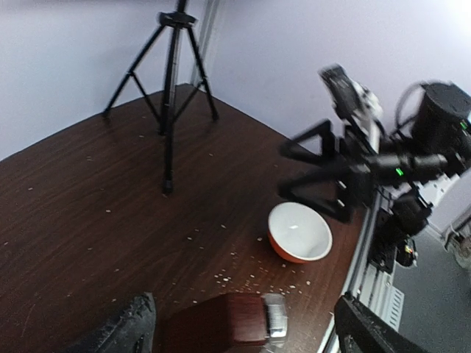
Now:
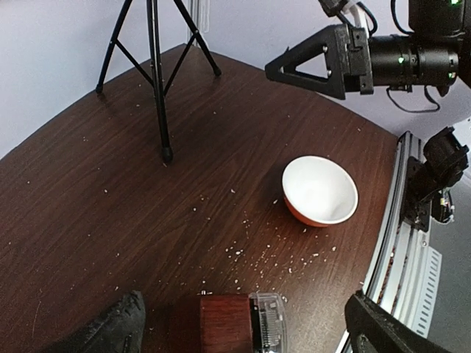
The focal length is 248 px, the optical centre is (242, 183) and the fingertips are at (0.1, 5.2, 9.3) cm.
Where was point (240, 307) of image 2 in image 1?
[255, 301]
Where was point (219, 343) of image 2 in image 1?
[242, 326]
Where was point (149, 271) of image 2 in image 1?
[145, 288]
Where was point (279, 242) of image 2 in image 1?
[261, 273]
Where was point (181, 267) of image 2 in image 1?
[175, 287]
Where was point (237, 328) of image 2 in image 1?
[254, 315]
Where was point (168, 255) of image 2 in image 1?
[163, 276]
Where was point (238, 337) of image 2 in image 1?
[255, 322]
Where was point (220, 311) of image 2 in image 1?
[242, 303]
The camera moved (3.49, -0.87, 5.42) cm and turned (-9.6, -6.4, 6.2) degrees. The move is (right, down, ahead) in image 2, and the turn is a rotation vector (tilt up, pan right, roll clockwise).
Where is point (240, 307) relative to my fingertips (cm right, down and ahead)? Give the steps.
Match in image 1: (255, 301)
Lens distortion: large, but it mostly cancels out here
With the camera's turn undone = (255, 301) rotated by (9.6, 6.4, -6.2) degrees = (291, 251)
Parallax in y = 251 - 307 = -56 px
Pixels from centre = 251 - 183 = 68 px
Depth = (focal length × move down - pixels from centre × move ahead) / parallax = (248 × (-0.87) - 68 × 5.42) / (-56) = (-215.76 - 368.56) / (-56) = -584.32 / (-56) = 10.4 cm
Right of the camera ≈ -0.1 cm
Down from the camera ≈ 5.7 cm
Offset = (right, down, depth) - fingertips = (-0.1, 5.7, 10.4) - (0.1, 5.2, 9.3) = (-0.2, 0.5, 1.1) cm
Would closing now pinch that exact spot? maybe
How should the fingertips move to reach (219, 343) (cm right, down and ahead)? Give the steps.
Match in image 1: (242, 326)
Lens distortion: large, but it mostly cancels out here
With the camera's turn undone = (242, 326) rotated by (9.6, 6.4, -6.2) degrees = (281, 274)
Parallax in y = 274 - 343 = -69 px
Pixels from centre = 274 - 183 = 91 px
Depth = (focal length × move down - pixels from centre × move ahead) / parallax = (248 × (-0.87) - 91 × 5.42) / (-69) = (-215.76 - 493.22) / (-69) = -708.98 / (-69) = 10.3 cm
Right of the camera ≈ -1.1 cm
Down from the camera ≈ 7.8 cm
Offset = (right, down, depth) - fingertips = (-1.1, 7.8, 10.3) - (0.1, 5.2, 9.3) = (-1.2, 2.6, 1.0) cm
Would closing now pinch that exact spot? no
